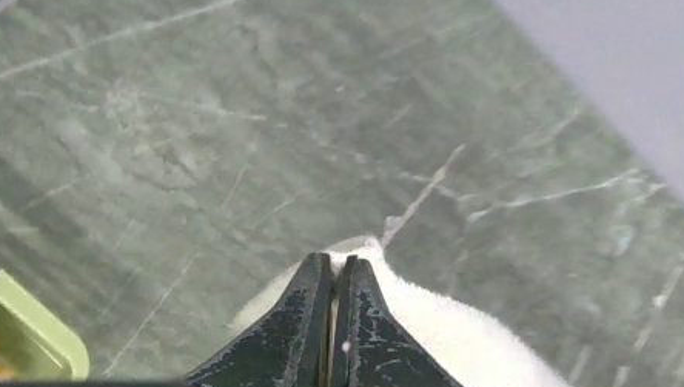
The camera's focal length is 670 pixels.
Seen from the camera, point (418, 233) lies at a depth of 478 mm.
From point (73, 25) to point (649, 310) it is 484 mm.
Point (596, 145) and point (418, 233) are 188 mm apart.
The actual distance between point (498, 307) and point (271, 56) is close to 245 mm.
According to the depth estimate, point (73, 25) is 421 mm from the camera.
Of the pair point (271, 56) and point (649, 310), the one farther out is point (649, 310).
